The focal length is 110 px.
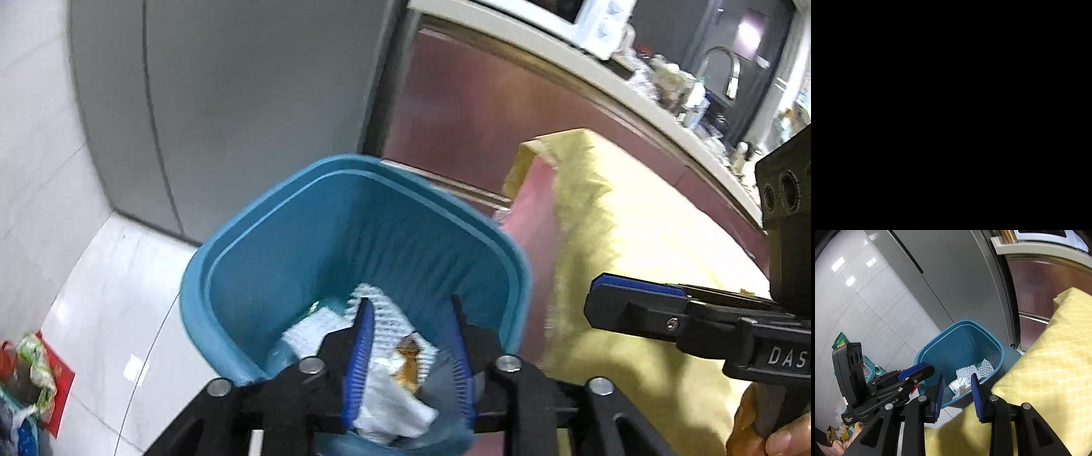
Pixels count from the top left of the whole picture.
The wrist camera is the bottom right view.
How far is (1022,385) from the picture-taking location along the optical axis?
9.3 centimetres

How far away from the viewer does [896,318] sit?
1060 millimetres

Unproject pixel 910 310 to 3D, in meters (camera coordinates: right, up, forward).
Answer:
(-0.469, 0.362, 1.126)

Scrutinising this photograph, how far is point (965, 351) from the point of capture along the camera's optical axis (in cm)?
36.9

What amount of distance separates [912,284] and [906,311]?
33.4 cm

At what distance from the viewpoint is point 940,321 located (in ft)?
3.866

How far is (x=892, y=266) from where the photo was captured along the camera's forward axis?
0.784m

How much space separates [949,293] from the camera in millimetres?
682

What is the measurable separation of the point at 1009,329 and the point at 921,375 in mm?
636

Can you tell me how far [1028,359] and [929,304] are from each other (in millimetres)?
1039

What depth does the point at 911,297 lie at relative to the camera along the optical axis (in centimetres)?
107.3

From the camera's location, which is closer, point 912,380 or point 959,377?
point 912,380

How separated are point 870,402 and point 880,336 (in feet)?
3.740

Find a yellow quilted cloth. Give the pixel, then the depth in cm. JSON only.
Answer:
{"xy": [1046, 370], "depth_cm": 8.7}

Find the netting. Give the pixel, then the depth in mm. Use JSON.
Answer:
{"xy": [966, 370], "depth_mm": 371}

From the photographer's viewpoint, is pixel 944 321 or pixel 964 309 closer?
pixel 964 309

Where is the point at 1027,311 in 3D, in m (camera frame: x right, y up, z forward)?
(0.400, 0.179, 0.491)

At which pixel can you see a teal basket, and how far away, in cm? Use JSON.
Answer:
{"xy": [870, 368], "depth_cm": 82.1}

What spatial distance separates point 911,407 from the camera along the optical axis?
6.5cm

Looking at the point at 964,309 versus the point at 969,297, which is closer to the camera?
the point at 969,297
